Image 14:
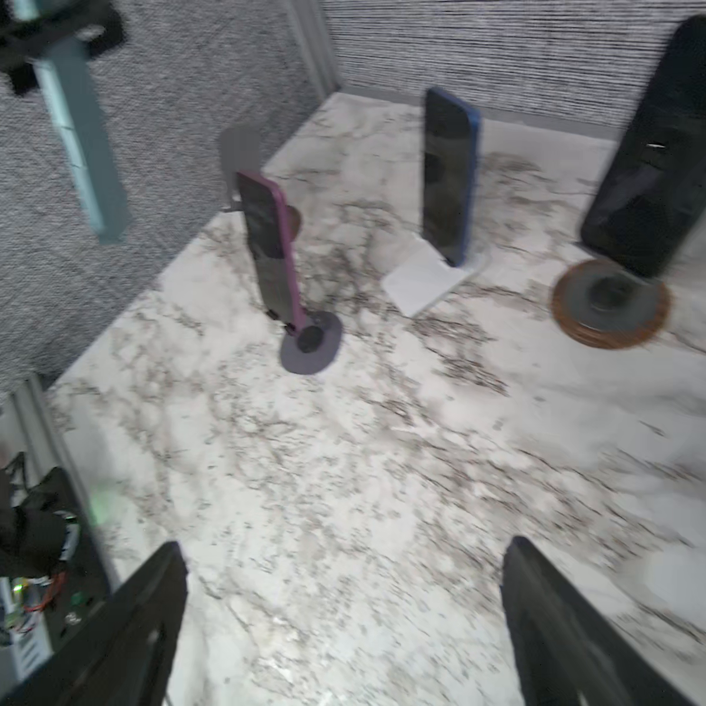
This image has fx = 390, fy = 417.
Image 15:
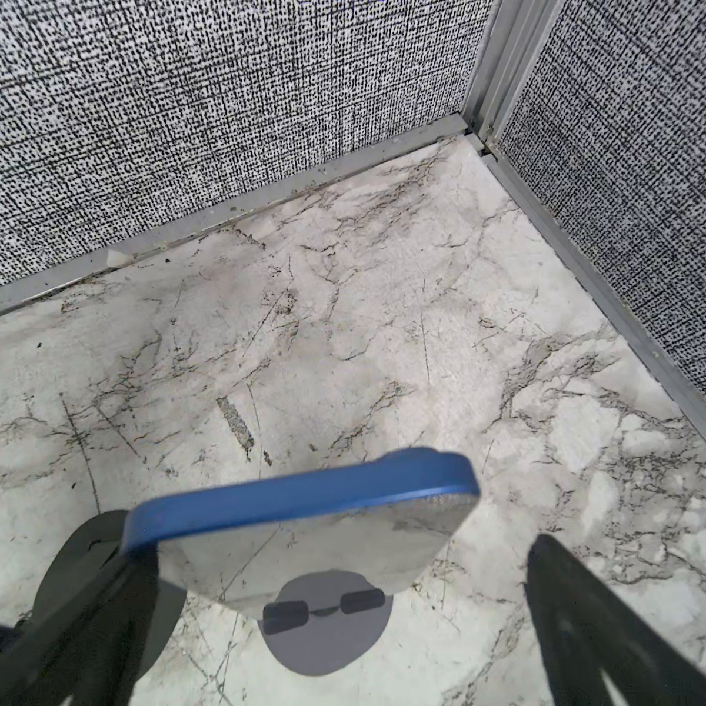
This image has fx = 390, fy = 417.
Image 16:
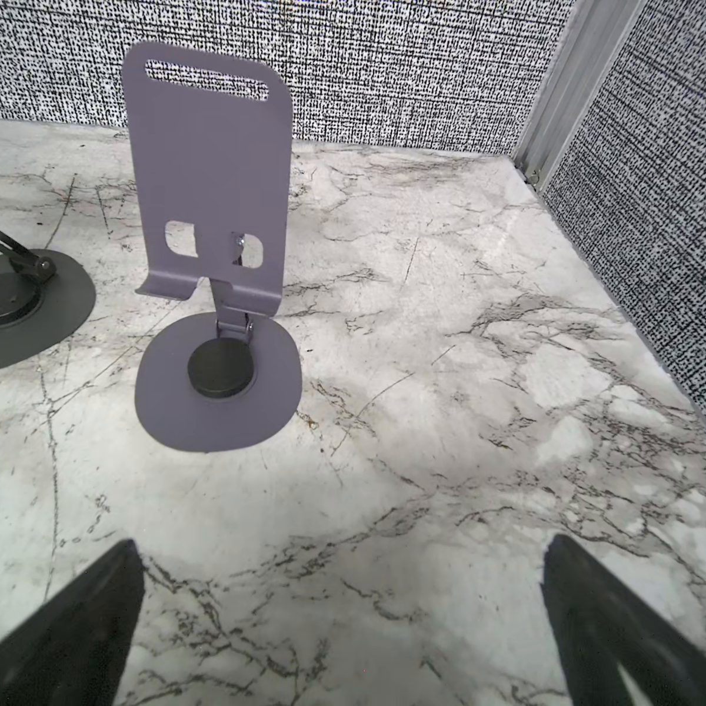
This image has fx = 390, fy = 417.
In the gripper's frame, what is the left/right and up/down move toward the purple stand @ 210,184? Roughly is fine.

4 cm to the left and 7 cm up

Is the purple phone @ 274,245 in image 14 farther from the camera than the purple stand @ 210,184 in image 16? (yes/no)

yes

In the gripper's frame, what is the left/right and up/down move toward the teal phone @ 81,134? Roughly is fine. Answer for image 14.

13 cm to the left and 8 cm up

